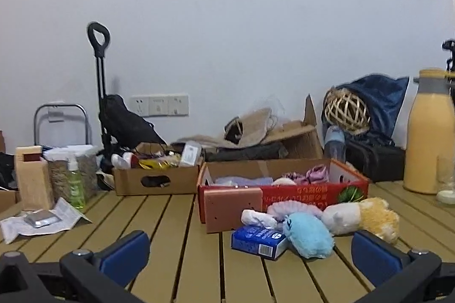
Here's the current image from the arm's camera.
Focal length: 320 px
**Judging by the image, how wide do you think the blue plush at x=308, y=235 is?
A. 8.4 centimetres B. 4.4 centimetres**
A

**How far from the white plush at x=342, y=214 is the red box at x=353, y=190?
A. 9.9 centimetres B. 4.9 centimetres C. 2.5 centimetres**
A

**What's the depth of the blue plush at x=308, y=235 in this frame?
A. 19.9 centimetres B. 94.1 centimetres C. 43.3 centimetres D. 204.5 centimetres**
C

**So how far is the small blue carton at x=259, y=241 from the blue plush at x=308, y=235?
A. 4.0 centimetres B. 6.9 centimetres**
B

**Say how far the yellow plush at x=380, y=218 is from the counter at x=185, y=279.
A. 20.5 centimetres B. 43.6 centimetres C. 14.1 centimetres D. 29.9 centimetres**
D

